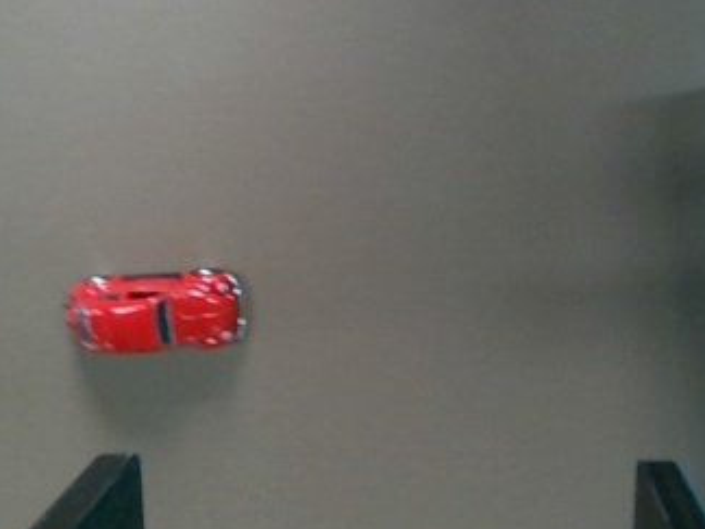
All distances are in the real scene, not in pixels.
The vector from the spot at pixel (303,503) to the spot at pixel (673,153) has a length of 32.2 cm.
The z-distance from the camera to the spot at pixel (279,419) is 55.5 cm.
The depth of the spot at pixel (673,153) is 47.8 cm.
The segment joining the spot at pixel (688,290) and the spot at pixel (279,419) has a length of 26.8 cm.
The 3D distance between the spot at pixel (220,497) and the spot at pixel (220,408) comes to 6.1 cm.
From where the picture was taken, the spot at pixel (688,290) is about 49.6 cm away.
